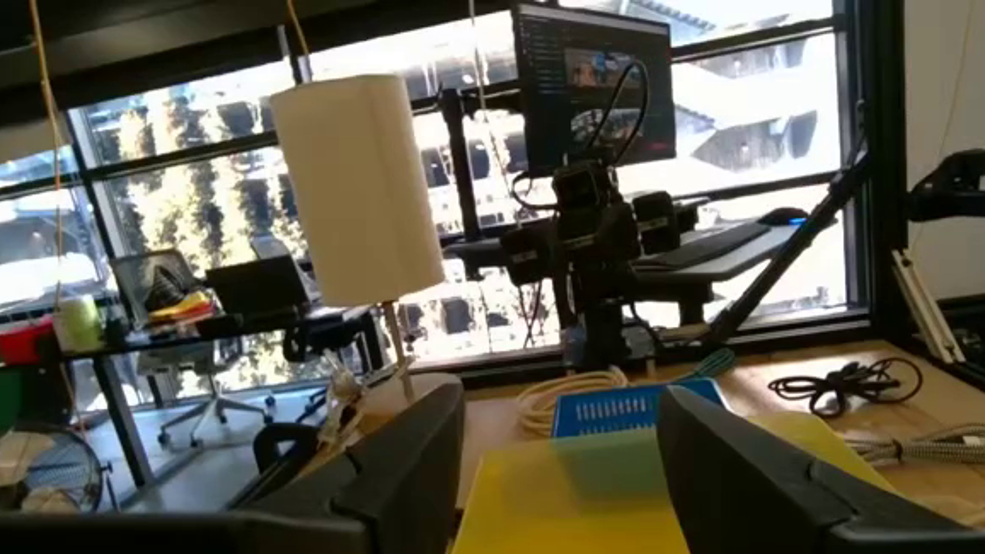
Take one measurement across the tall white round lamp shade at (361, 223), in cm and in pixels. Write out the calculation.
Actual size ≈ 14.4 cm
Endpoints: (305, 235), (428, 209)
Apparent size = √((428 - 305)² + (235 - 209)²) = 126 px
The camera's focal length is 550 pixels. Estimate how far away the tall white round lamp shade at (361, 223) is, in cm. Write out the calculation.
Depth = focal length × actual size / apparent size = 550 × 14.4 / 126 = 62.9 cm
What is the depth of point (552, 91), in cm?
122.0
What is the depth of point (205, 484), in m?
2.66
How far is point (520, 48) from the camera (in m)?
1.14
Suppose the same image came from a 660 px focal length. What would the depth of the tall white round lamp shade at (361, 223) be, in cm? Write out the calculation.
Depth = focal length × actual size / apparent size = 660 × 14.4 / 126 = 75.4 cm
